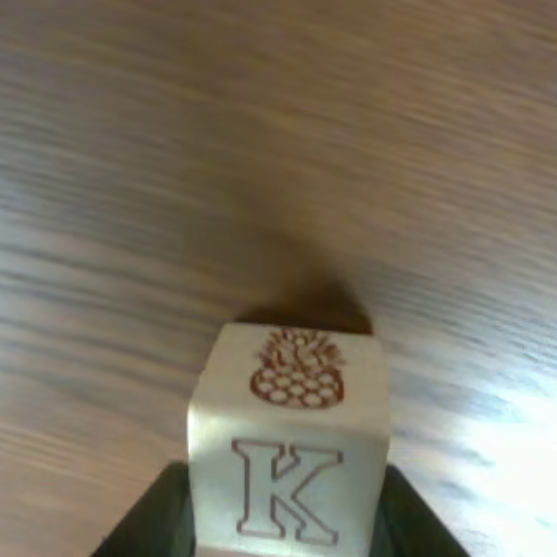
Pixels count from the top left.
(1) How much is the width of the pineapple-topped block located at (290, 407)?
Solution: 29mm
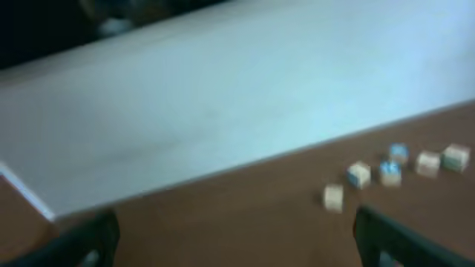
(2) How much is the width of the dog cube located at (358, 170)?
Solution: 41mm
